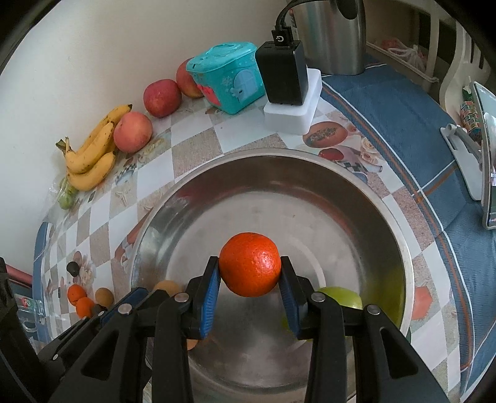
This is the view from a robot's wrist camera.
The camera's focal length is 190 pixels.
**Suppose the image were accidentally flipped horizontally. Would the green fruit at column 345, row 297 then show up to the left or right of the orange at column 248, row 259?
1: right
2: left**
2

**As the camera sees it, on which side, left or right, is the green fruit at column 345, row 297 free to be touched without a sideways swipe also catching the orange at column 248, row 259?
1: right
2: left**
1

